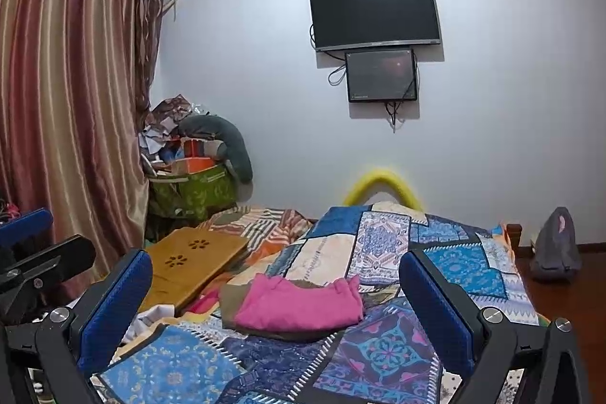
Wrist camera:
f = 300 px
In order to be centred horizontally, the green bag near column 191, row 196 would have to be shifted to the right.
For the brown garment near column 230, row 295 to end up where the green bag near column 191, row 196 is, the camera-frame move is 405 millimeters to the left, 151 millimeters up and 1099 millimeters forward.
